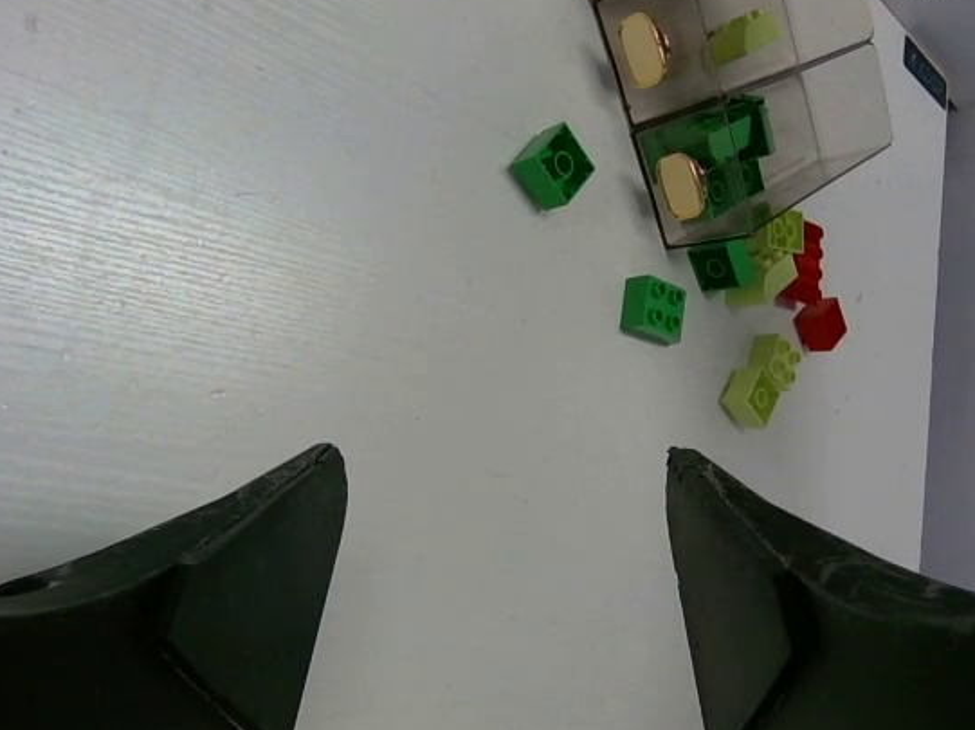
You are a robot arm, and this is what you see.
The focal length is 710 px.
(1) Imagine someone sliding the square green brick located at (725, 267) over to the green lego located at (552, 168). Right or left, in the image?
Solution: left
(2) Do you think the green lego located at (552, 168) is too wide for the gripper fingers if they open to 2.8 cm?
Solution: yes
